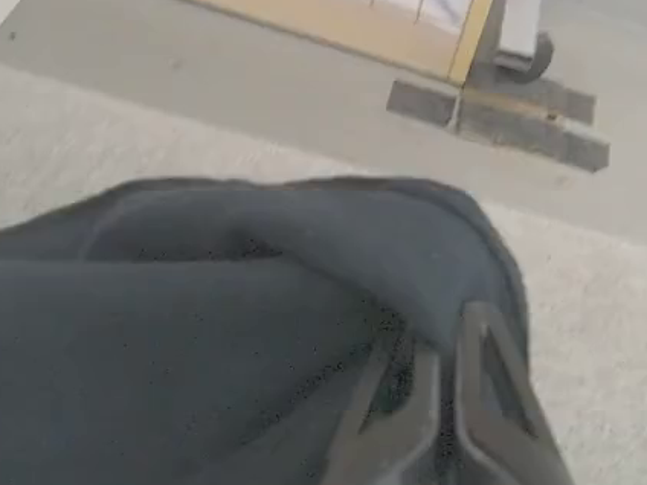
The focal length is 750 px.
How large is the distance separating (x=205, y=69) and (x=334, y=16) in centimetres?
14.5

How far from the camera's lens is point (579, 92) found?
81.8 centimetres

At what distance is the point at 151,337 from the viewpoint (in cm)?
14.2

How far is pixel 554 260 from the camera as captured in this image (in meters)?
0.292

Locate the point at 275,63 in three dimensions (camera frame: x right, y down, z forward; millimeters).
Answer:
(-49, -188, 800)

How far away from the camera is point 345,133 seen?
2.489 feet

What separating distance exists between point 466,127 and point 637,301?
51.1 centimetres

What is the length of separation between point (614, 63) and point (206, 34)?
1.529 feet

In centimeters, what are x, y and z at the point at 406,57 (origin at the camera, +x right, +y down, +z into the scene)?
(8.9, -19.8, 79.7)

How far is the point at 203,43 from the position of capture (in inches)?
31.81

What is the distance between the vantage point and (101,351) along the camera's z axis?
14.5cm

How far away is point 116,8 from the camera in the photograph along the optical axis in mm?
822

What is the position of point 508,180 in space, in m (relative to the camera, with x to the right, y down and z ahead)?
(0.188, -0.062, 0.743)

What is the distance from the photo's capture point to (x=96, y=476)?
0.157 metres

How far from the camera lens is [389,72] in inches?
31.78

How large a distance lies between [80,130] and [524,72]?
0.594 meters

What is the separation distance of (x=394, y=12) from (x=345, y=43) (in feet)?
0.246

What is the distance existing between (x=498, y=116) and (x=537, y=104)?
54mm
